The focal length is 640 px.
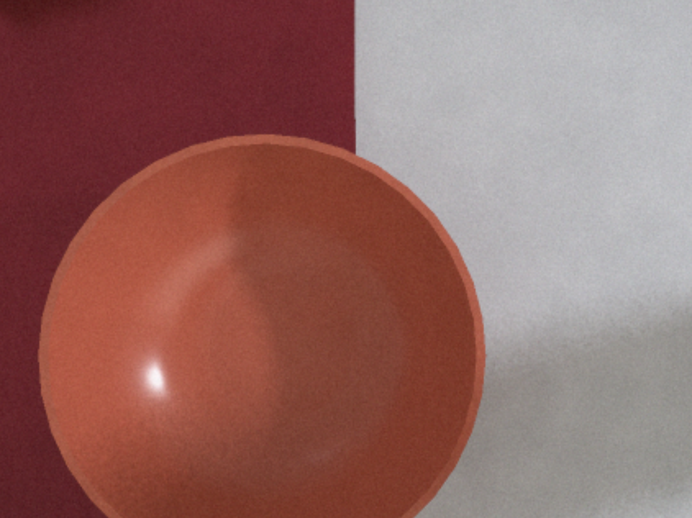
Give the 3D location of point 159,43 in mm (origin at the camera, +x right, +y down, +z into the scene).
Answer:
(-72, -83, 260)

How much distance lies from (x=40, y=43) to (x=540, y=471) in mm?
257

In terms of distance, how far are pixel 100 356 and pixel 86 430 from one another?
2.6 cm

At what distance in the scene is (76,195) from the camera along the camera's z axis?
0.258 meters

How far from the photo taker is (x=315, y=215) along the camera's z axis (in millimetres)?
239

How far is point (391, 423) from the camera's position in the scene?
0.234m

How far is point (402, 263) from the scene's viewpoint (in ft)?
0.762

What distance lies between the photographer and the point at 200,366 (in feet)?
0.811

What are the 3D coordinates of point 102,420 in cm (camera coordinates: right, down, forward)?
(-8.2, 5.5, 22.1)

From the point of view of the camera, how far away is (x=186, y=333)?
0.813 feet

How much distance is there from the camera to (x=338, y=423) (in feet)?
0.799

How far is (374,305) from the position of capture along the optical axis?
0.806 feet

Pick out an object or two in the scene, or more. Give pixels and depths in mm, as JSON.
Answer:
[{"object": "bowl", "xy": [261, 356], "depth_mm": 247}]

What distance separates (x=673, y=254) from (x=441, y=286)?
0.104 metres
